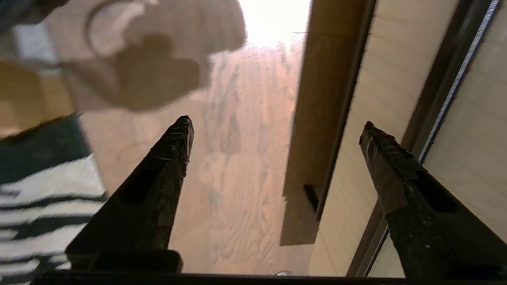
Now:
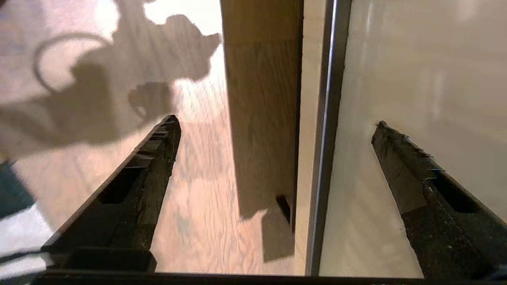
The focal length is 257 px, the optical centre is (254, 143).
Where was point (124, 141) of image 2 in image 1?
[178, 108]
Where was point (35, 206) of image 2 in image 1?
[90, 157]
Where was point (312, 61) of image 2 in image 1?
[377, 59]
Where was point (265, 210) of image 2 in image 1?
[291, 196]
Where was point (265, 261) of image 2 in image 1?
[281, 244]
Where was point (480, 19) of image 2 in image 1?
out of view
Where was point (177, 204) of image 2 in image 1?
[212, 176]
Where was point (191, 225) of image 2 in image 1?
[220, 198]
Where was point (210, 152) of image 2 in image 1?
[251, 133]
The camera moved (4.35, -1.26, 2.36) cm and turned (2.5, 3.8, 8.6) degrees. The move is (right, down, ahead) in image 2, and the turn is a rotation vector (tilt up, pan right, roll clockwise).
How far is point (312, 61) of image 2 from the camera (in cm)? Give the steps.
Same point in image 1: (377, 59)
Lens distortion: small
With the camera's turn undone = (377, 59) rotated by (-2.5, -3.8, -8.6) degrees = (343, 58)
Disparity in x = 343 − 312 = 31 px
Pixels from centre = 343 − 254 = 89 px
Depth = (focal length × move right − pixels from centre × move ahead) ÷ disparity = (257 × 4.35 − 89 × 2.36) ÷ 31 = (1117.95 − 210.04) ÷ 31 = 907.91 ÷ 31 = 29.3 cm
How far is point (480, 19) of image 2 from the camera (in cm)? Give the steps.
Same point in image 1: out of view, so can't triangulate
Depth by eye ≈ 11.4 cm
